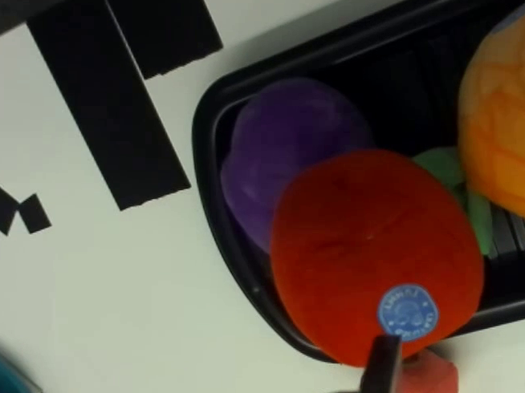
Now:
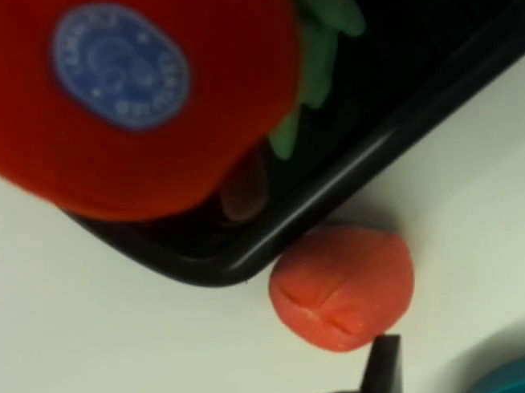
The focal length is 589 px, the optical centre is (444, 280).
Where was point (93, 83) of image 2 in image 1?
[392, 318]
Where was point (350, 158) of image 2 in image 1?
hidden
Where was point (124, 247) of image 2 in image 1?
[265, 311]
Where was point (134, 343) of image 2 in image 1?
[218, 361]
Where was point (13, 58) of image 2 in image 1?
[361, 298]
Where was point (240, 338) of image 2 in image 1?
[303, 386]
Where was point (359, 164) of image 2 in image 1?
hidden
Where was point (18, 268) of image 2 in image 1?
[155, 280]
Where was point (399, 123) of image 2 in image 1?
[491, 312]
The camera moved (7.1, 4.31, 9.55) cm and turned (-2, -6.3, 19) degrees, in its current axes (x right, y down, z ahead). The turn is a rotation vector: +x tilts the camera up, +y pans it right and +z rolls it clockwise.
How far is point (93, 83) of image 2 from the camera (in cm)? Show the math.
Match in image 1: (392, 318)
Lens distortion: small
With the camera's turn undone = (392, 318) rotated by (2, 6.3, -19) degrees = (468, 302)
Shift in x = 468 - 93 = 375 px
Pixels from centre = 468 - 444 = 24 px
Depth = (focal length * move right - pixels from centre * move ahead) / shift = (589 * 7.1 - 24 * 9.55) / 375 = (4181.9 - 229.2) / 375 = 3952.7 / 375 = 10.5 cm
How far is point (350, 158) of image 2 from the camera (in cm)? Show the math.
Match in image 1: hidden, so can't triangulate
Estimated depth: about 19.8 cm
